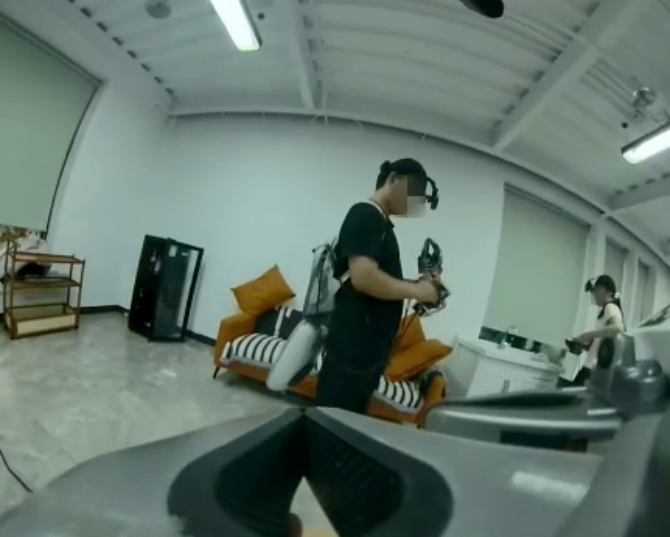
Q: Give the depth of the spot at x=205, y=182 relative to the camera. Roughly is fine.
A: 231 centimeters.
Q: Find the depth of the spot at x=390, y=383. Roughly is fine.
A: 157 centimeters.
Q: Please report the distance between the lens and the spot at x=302, y=293. Roughly is fine.
A: 221 centimeters.
Q: distance camera the spot at x=291, y=136
Roughly is fine.
A: 232 centimeters.
Q: With the spot at x=212, y=397 as zero, what's the depth of the spot at x=279, y=299? Roughly is fine.
A: 73 centimeters.
